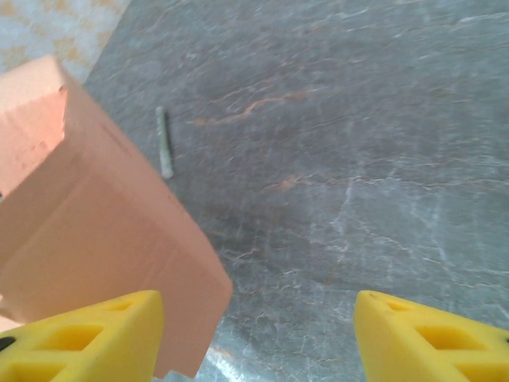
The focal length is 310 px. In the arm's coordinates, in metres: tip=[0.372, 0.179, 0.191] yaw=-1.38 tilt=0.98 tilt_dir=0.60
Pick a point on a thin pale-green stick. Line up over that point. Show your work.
Thin pale-green stick: pixel (164, 143)
Where the gripper would land: (377, 317)
Offset right in the image ≈ -0.240 m
Offset up in the image ≈ 0.217 m
Image right, in the arm's axes = (cos(yaw), sin(yaw)) = (cos(-1.38), sin(-1.38)) = (0.190, -0.982)
Image up, in the arm's axes = (-sin(yaw), cos(yaw)) = (0.982, 0.190)
Move = offset right × image right + offset up × image up = -0.240 × (0.190, -0.982) + 0.217 × (0.982, 0.190) = (0.167, 0.277) m
Target = tip + move = (0.372, 0.179) + (0.167, 0.277) = (0.539, 0.456) m
Length of the move = √(0.167² + 0.277²) = 0.323 m
Already lined up (within 0.02 m)? 0.323 ≥ 0.02, so no
